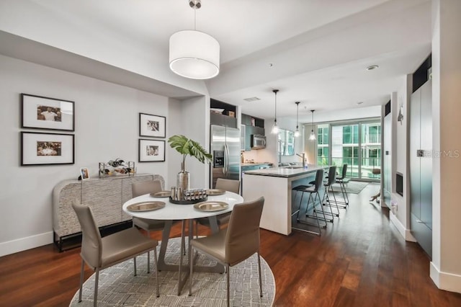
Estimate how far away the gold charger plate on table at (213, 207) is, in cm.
193.9
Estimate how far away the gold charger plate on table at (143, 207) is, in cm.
193.2
